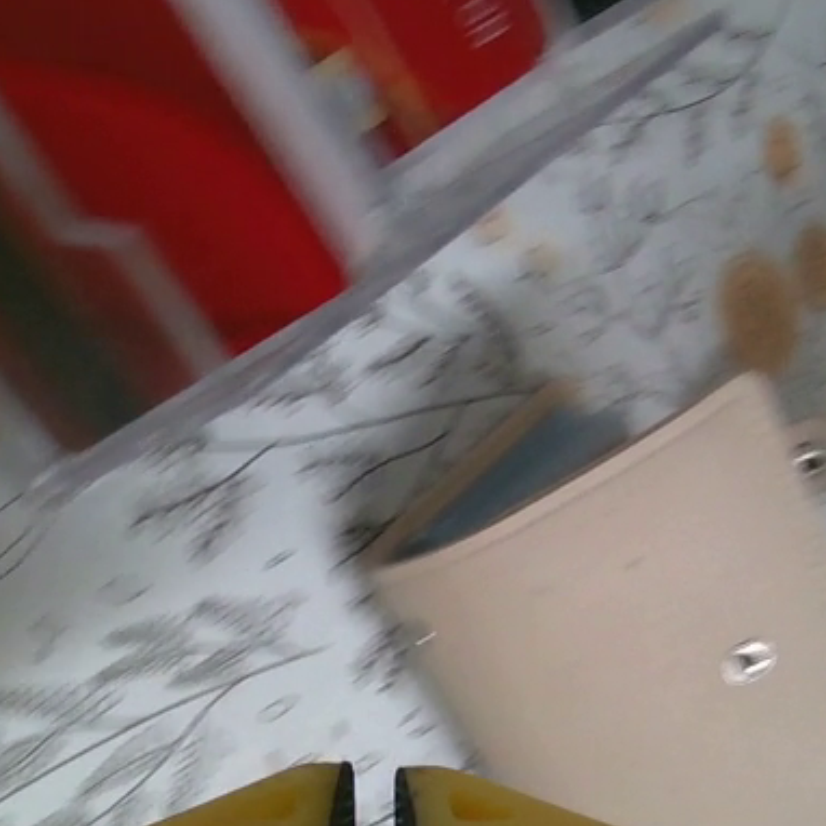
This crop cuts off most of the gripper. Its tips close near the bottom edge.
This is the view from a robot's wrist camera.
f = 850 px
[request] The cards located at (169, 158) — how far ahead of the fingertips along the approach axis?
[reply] Around 3.6 centimetres.
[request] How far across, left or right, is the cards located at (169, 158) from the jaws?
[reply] 2.4 centimetres left.
